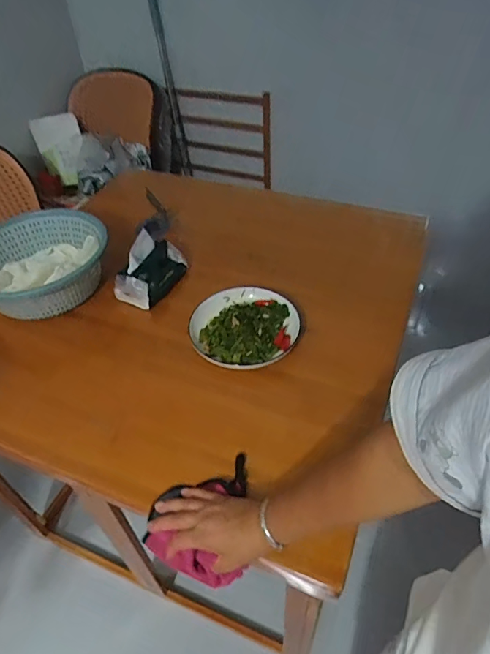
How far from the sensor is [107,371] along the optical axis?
839 millimetres

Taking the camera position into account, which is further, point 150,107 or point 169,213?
point 150,107

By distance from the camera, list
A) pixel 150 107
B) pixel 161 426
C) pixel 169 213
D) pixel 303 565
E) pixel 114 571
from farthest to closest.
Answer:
pixel 150 107
pixel 114 571
pixel 169 213
pixel 161 426
pixel 303 565

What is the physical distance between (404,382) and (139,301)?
657 millimetres

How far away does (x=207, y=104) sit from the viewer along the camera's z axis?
1927 mm

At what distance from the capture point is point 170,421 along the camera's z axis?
0.74 meters

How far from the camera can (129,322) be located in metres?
0.92

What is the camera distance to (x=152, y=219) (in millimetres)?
1147

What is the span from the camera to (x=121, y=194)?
4.195ft

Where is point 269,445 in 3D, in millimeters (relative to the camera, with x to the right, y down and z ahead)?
(38, 184, 698)

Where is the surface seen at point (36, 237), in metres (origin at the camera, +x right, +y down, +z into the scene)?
(-0.485, -0.209, 1.048)

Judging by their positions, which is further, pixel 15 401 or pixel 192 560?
pixel 15 401

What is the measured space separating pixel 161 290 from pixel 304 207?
46.0 cm

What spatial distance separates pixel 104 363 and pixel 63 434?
15.6 cm

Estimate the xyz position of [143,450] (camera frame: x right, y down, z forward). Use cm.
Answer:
(-15.9, 19.5, 70.6)

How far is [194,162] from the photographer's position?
7.089 ft

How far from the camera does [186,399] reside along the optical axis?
0.77 meters

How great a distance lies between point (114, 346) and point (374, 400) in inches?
19.54

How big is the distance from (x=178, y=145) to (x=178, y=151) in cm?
6.5

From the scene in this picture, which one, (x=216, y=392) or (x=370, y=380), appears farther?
(x=370, y=380)

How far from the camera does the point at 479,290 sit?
5.546 ft

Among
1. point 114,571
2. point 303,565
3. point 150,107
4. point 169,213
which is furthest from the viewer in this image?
point 150,107

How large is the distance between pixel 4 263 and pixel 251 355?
2.025ft
